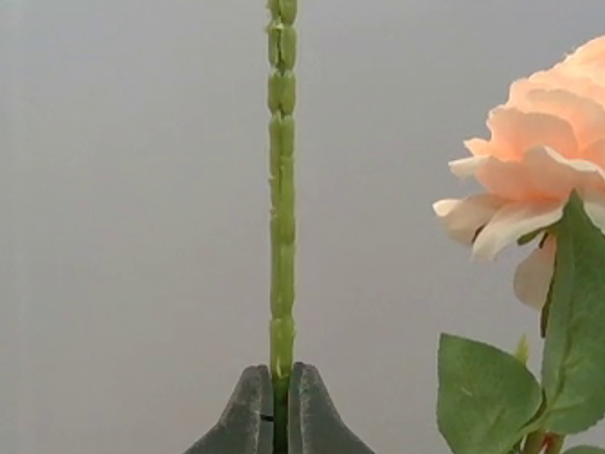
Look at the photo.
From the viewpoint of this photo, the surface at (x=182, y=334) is 57.1 centimetres away.
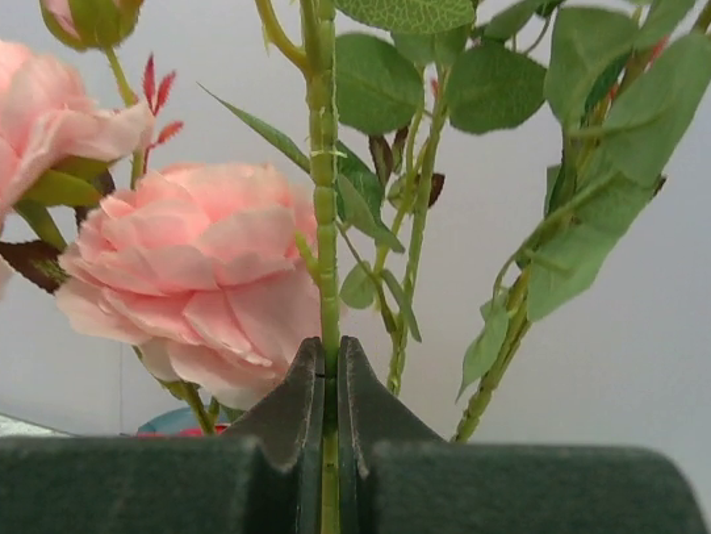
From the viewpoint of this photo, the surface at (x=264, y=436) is 7.8 centimetres away.
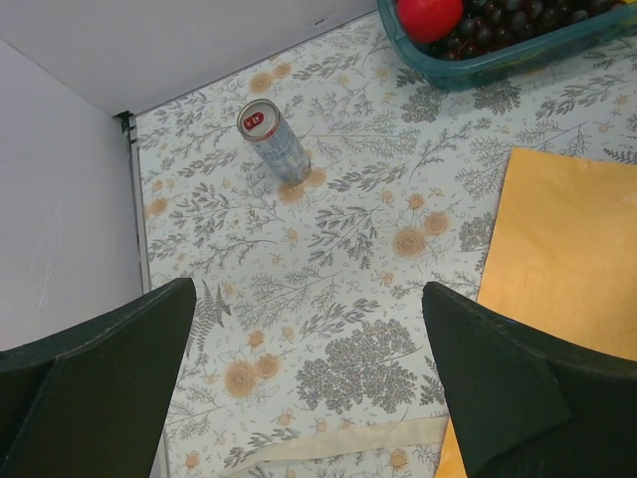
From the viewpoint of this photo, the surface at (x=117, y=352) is 9.2 centimetres away.
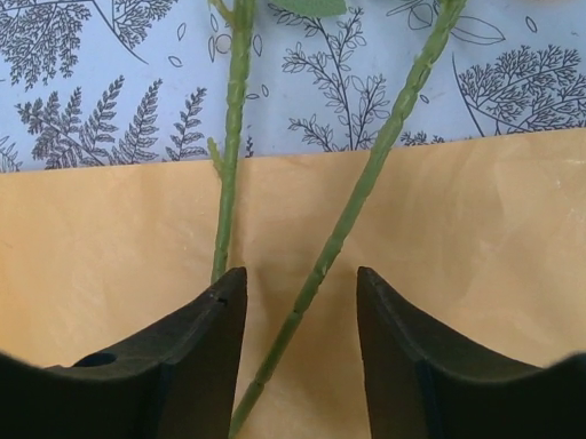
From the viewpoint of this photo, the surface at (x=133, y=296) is 18.2 centimetres away.
